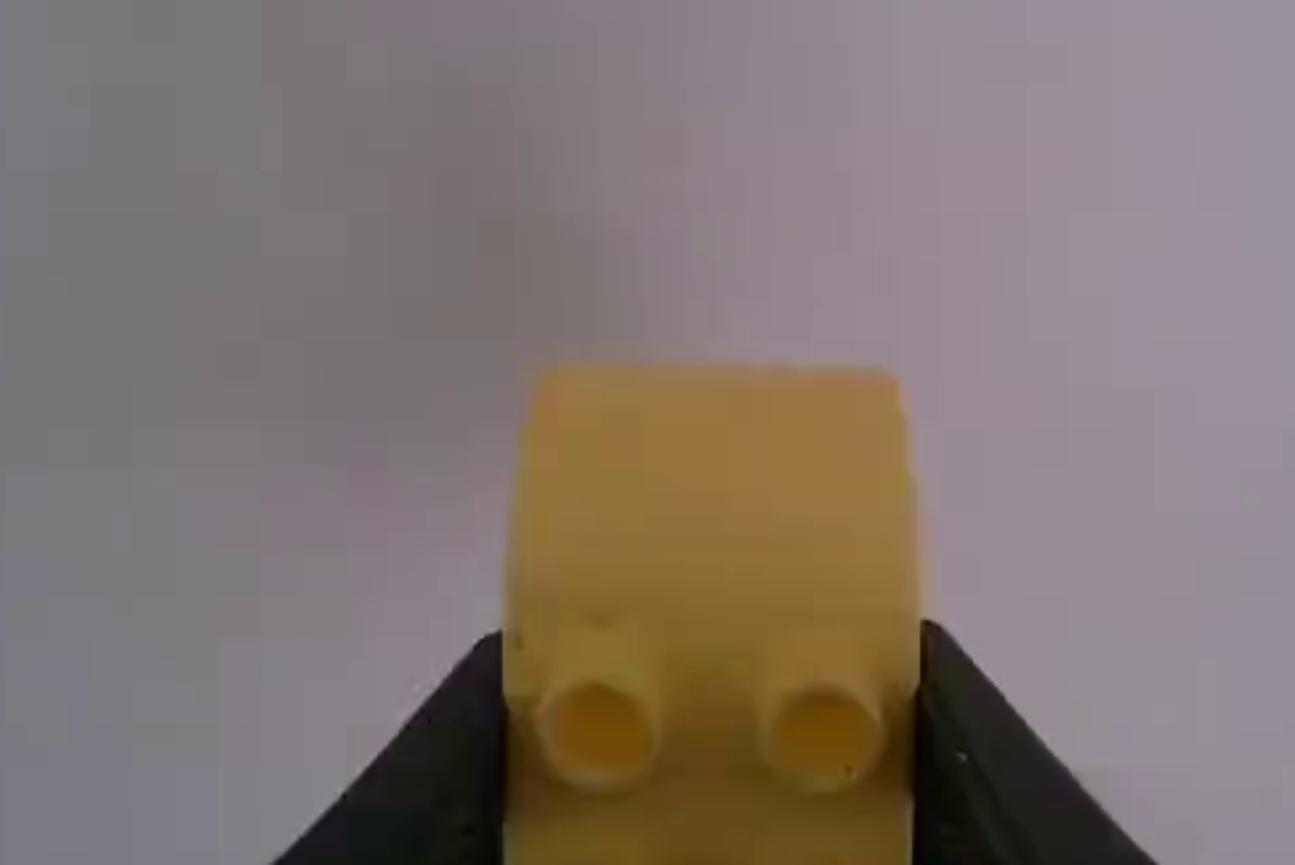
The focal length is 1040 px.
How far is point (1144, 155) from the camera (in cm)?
19.7
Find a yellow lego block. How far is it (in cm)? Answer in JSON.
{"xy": [713, 632], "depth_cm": 8.0}
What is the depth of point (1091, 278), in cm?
19.8
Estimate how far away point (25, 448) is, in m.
0.163
